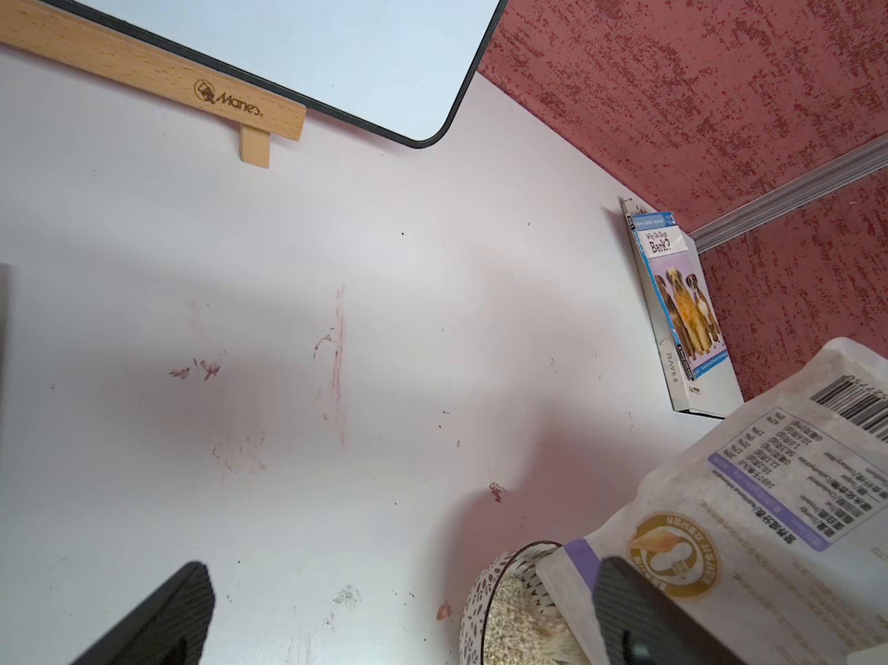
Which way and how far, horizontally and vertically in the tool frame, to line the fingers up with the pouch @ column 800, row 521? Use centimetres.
Shift 18.8 cm right and 6.4 cm down.
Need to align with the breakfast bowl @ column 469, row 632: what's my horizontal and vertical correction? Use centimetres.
Shift it 3.7 cm right and 15.2 cm down.
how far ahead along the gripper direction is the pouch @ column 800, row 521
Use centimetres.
Estimated 7.2 cm.
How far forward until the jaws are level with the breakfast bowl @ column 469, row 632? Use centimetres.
Something like 7.5 cm.
